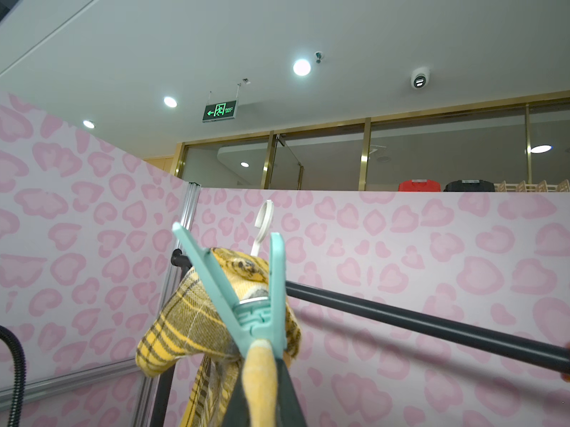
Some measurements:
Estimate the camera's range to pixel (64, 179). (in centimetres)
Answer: 50.2 centimetres
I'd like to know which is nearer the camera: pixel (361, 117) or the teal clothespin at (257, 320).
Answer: the teal clothespin at (257, 320)
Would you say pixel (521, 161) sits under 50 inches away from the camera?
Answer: no
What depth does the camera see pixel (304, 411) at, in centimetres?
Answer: 55.9 centimetres
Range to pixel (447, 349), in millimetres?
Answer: 502 millimetres
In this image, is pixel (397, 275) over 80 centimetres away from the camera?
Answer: no
